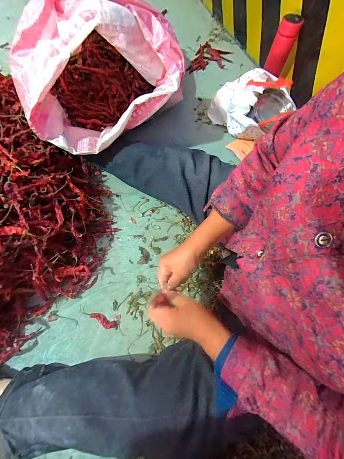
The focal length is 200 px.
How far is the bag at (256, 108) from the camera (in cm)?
67.4
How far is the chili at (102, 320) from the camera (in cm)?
49.2
